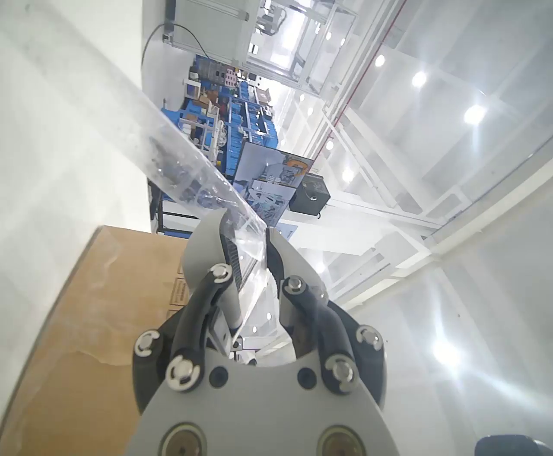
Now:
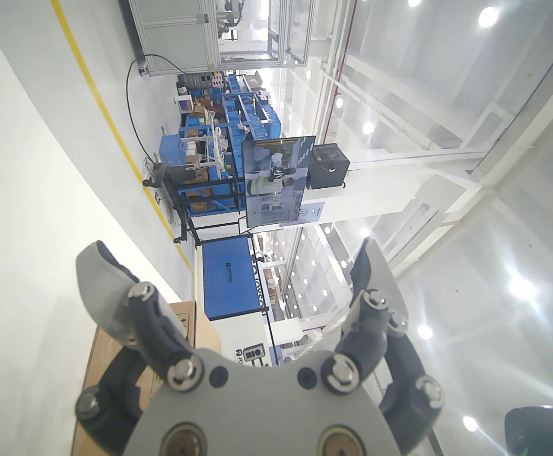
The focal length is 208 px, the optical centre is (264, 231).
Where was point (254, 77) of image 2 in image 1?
[264, 93]
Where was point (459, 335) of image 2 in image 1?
hidden
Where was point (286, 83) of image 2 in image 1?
[288, 111]
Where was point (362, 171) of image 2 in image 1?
[338, 209]
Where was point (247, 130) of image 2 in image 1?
[245, 136]
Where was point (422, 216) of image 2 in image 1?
[373, 265]
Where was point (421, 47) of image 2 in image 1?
[412, 122]
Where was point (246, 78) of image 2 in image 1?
[257, 90]
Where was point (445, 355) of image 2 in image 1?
hidden
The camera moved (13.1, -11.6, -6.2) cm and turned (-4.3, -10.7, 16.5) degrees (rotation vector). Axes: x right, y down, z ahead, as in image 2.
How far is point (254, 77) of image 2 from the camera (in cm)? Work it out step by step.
Same point in image 1: (264, 93)
Lens distortion: small
Corrected for the turn = (264, 93) rotated by (4.3, 10.7, -16.5) degrees = (260, 70)
Parallax in y = 70 - 77 = -7 px, too small to triangulate
Depth ~ 547.3 cm
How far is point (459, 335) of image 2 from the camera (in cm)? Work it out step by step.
Same point in image 1: hidden, so can't triangulate
Depth ~ 414.2 cm
